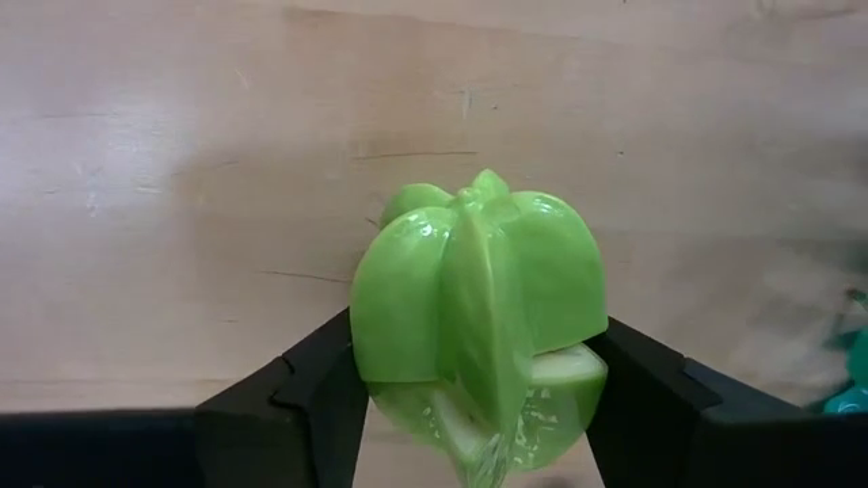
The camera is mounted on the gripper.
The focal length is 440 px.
Input: Robot, is the light green fruit at (x=478, y=326) under 3.3 inches from your finger tips?
Output: yes
